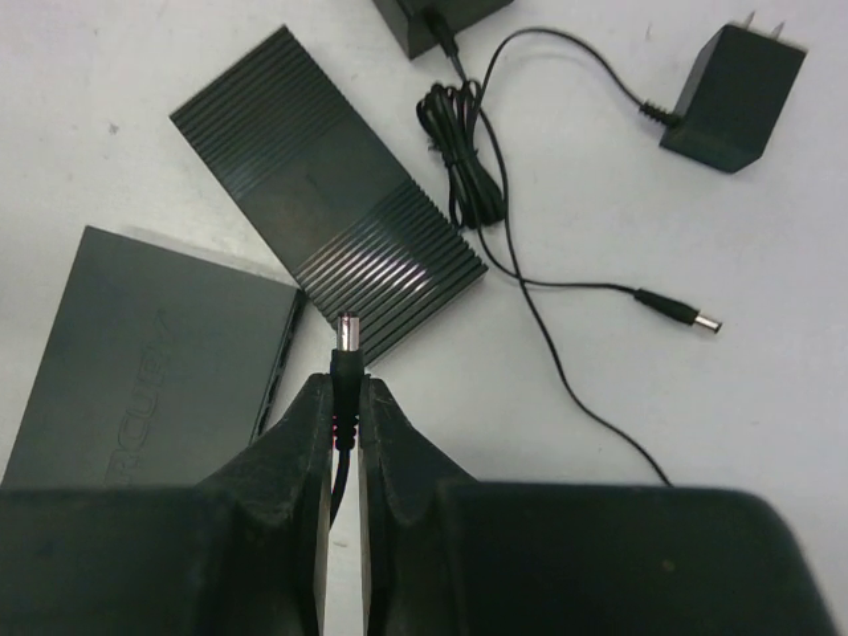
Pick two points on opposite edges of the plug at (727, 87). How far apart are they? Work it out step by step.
Actual size ≈ 3.8 cm
Edge pixels: (691, 72), (781, 111)
Apparent size = √((781 - 691)² + (111 - 72)²) = 98 px
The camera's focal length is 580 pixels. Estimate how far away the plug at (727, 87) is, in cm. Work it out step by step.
Distance from the camera = focal length · actual size / apparent size = 580 · 3.8 / 98 = 22.5 cm
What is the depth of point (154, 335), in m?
0.242
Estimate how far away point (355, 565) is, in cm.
25.2
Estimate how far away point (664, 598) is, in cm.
3.0
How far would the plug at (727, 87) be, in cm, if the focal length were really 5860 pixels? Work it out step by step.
Distance from the camera = focal length · actual size / apparent size = 5860 · 3.8 / 98 = 227.2 cm
